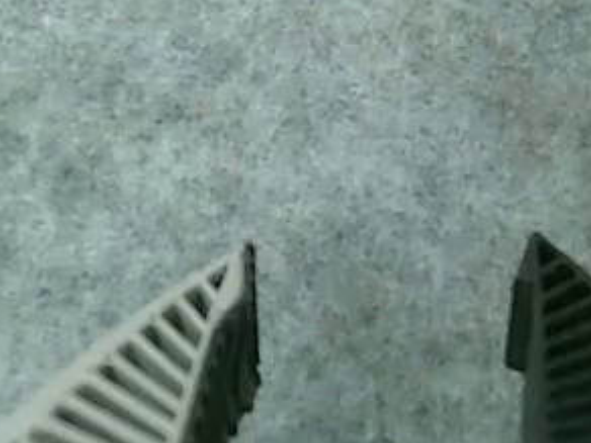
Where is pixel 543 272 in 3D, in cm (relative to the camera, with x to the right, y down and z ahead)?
(3.4, 0.7, 12.4)

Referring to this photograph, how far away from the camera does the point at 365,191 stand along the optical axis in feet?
0.56

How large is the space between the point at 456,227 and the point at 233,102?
0.05 m

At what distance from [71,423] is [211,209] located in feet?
0.24

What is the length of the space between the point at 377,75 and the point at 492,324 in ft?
0.17

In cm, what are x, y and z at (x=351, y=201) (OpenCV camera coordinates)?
(1.0, -0.4, 17.0)

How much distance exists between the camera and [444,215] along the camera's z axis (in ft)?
0.56

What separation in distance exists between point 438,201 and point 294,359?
4.0cm

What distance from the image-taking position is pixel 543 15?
0.591ft

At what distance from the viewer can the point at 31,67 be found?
0.554ft

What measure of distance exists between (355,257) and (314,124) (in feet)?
0.09

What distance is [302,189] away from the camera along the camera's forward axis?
0.17 meters

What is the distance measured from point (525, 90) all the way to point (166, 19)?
0.233 feet

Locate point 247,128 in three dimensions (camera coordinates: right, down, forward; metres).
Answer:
(-0.009, -0.017, 0.171)

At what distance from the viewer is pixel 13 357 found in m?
0.16

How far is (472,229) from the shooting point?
0.563 feet

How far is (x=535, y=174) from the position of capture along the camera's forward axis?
0.17 meters

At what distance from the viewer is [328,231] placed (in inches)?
6.65
